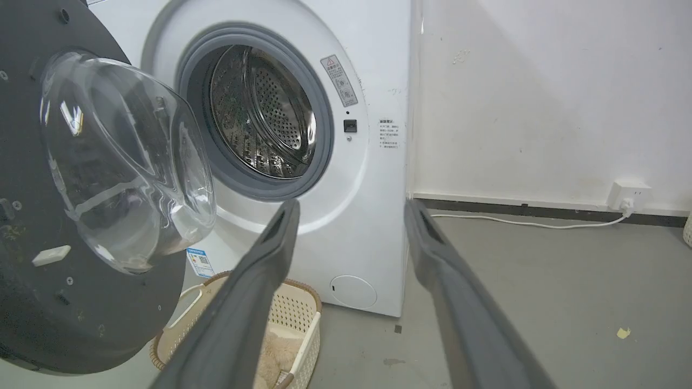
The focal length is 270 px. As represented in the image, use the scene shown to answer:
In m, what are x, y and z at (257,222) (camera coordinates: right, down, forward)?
(-0.206, 0.075, 0.626)

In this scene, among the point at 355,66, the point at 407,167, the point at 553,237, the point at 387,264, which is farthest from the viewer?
the point at 553,237

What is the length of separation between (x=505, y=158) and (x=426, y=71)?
15.61 inches

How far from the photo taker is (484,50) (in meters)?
0.775

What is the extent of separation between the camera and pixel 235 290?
71mm

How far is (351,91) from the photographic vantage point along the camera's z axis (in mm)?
424

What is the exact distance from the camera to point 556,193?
0.902 meters

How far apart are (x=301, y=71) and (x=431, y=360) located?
0.630m

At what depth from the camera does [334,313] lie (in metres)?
0.684

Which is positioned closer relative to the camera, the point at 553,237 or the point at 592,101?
the point at 592,101

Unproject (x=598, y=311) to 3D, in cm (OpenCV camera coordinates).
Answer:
(61.5, 29.3, 61.4)

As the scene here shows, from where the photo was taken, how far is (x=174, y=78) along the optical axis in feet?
1.679

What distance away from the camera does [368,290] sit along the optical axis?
0.606m

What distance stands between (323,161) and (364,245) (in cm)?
18.8

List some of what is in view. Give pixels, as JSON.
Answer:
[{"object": "door", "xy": [80, 313]}]

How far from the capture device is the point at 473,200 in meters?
0.997

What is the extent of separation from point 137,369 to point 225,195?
0.448m

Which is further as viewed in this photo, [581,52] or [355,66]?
[581,52]
